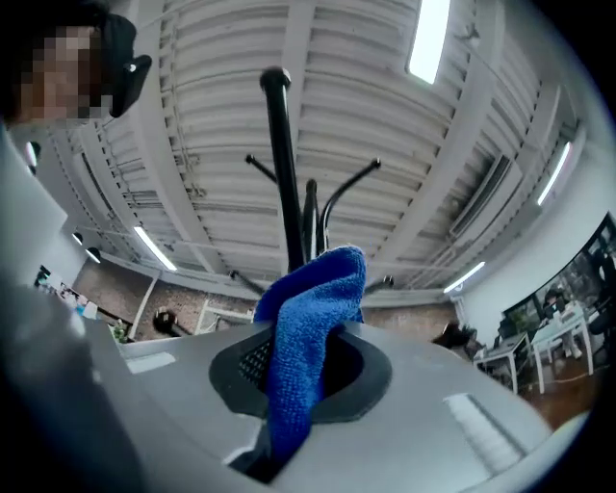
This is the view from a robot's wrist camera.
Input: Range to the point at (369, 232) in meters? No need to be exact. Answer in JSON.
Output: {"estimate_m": 2.3}
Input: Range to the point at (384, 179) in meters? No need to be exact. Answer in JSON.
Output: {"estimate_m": 1.6}
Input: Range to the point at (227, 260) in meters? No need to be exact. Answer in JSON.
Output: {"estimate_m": 3.1}
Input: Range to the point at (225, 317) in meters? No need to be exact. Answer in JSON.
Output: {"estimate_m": 2.7}
